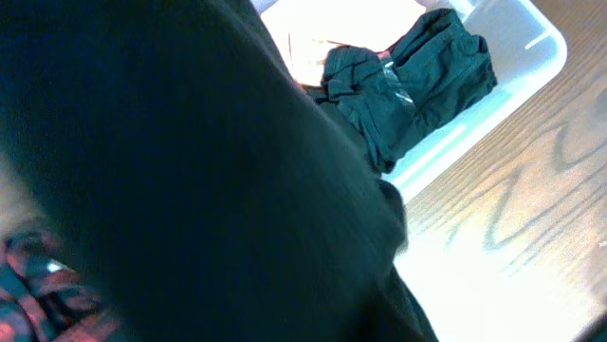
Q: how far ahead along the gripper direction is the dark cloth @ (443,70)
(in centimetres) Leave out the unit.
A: 26.0
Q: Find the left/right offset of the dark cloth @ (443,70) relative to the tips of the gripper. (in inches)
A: right by 5.6
